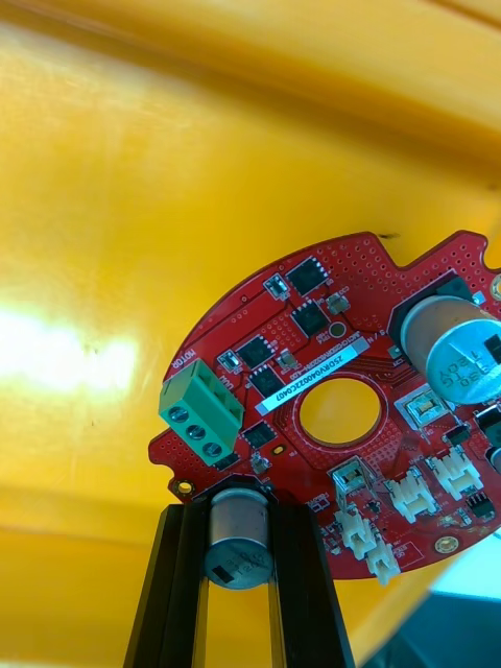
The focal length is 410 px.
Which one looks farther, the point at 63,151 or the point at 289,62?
the point at 63,151

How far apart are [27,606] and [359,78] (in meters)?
0.285

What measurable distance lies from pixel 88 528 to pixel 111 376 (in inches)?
4.80

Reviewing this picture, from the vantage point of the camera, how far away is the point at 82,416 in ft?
0.671

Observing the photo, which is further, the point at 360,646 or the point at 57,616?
the point at 57,616

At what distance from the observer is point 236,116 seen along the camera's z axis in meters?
0.138

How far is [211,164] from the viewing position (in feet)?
0.478

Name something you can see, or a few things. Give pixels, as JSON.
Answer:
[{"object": "round red circuit board", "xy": [335, 385]}]

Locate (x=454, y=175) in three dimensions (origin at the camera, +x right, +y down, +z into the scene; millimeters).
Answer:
(79, -54, 149)

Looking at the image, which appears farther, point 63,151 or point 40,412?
point 40,412

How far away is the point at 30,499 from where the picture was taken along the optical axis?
0.770ft

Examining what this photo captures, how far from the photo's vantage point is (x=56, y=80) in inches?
5.16

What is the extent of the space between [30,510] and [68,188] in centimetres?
19.4

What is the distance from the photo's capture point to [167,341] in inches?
7.22

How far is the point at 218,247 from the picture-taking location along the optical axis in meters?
0.162

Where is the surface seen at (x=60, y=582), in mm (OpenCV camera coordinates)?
(-105, 150, 235)

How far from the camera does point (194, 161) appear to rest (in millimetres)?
145

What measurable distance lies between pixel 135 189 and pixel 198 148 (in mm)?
28
